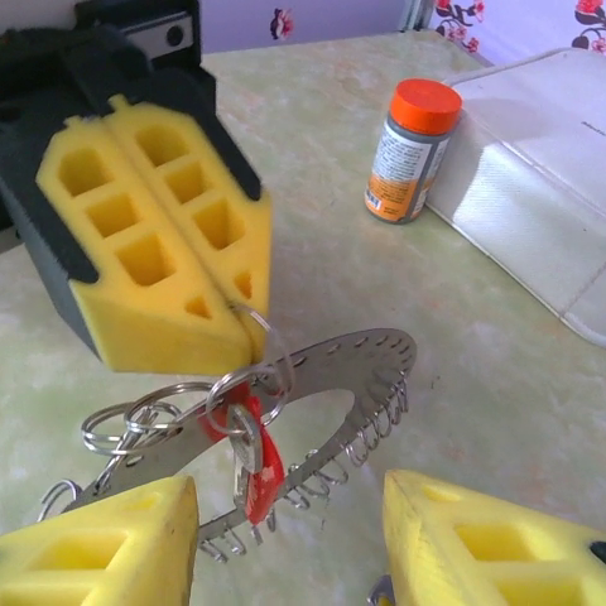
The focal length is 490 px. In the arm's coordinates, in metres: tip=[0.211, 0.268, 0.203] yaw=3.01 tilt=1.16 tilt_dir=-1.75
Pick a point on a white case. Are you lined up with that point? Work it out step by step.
White case: pixel (581, 190)
Going straight down, the gripper lands: below the picture
Error right in the picture ≈ 0.222 m
Error up in the picture ≈ 0.252 m
Picture right, in the arm's axes = (cos(yaw), sin(yaw)) = (cos(3.01), sin(3.01)) = (-0.991, 0.131)
Picture up, in the arm's axes = (-sin(yaw), cos(yaw)) = (-0.131, -0.991)
Move = error right * picture right + error up * picture up = 0.222 * (-0.991, 0.131) + 0.252 * (-0.131, -0.991) = (-0.253, -0.221) m
Goal = tip + move = (0.211, 0.268) + (-0.253, -0.221) = (-0.042, 0.047) m
Length of the move = sqrt((-0.253)^2 + (-0.221)^2) = 0.336 m
Lined up (within 0.02 m)? 0.336 >= 0.02, so no
